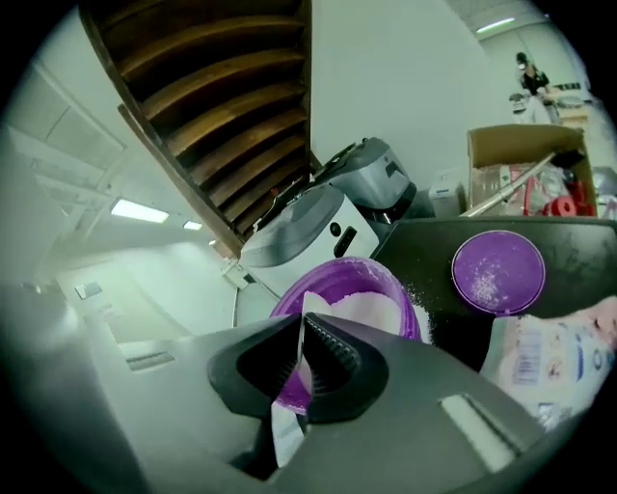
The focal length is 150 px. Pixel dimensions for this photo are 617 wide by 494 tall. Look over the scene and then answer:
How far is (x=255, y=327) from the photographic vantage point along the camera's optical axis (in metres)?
0.08

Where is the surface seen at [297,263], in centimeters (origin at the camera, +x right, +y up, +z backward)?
(-3.2, -6.6, -45.5)

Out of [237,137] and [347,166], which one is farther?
[237,137]

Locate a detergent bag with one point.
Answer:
[559, 357]

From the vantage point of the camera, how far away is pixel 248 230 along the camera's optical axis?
1724mm

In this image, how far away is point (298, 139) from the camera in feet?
4.56

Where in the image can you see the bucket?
(386, 279)

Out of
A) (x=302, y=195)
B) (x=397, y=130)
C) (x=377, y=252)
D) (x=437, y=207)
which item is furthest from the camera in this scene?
(x=397, y=130)

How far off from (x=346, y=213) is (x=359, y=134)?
94.1 cm

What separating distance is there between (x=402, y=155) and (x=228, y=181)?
4.818 feet

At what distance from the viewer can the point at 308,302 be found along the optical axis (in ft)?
0.40

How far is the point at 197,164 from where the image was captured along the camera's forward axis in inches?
32.54

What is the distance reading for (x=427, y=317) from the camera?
0.18 meters

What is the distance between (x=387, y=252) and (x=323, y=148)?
1.44m

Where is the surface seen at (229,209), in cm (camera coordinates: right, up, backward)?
(-78.8, 33.7, -136.0)

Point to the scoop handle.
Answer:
(286, 428)

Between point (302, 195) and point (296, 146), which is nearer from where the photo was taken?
point (302, 195)

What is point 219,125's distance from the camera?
0.69 metres

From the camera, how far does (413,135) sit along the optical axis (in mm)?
751

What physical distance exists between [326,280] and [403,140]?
1.23 metres
